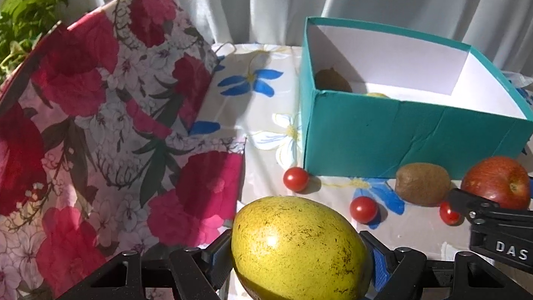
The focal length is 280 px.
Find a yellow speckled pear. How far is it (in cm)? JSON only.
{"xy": [300, 257], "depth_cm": 10.0}
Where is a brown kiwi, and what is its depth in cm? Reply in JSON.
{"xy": [424, 184], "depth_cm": 26.9}
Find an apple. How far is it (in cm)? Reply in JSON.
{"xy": [499, 179], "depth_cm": 16.8}
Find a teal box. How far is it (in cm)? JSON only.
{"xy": [451, 111], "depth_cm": 23.8}
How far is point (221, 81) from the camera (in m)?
0.430
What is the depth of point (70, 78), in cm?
19.1
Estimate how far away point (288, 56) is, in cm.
49.4
